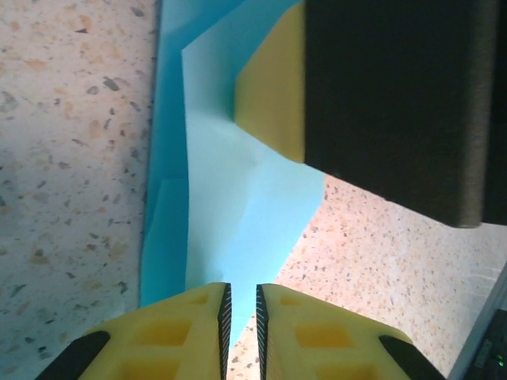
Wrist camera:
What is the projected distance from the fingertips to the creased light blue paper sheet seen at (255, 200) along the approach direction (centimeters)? 4.8
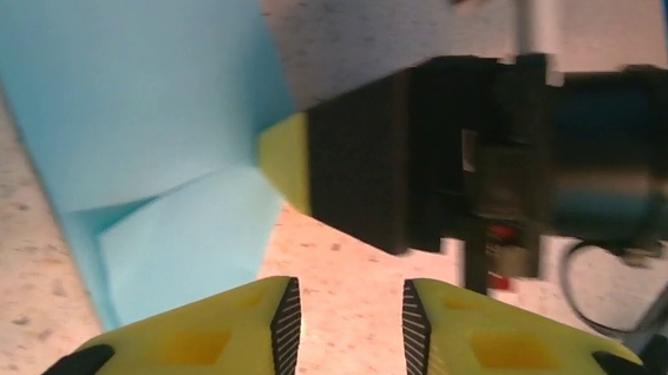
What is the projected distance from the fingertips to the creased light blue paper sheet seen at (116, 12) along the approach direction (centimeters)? 8.6
